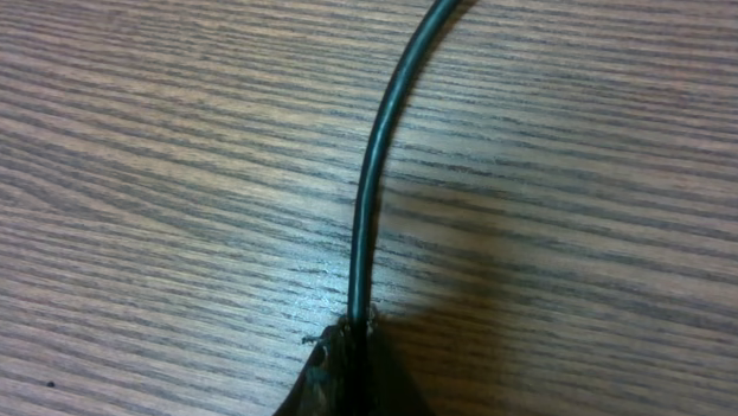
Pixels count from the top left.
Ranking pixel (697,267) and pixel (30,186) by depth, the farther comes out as pixel (30,186).
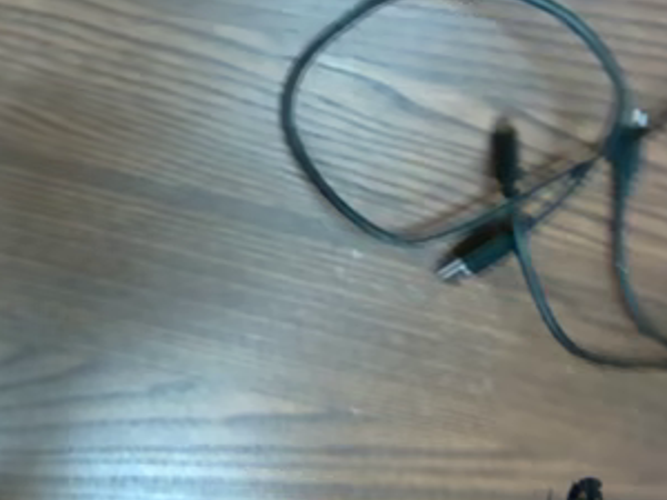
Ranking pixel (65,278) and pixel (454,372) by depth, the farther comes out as pixel (454,372).
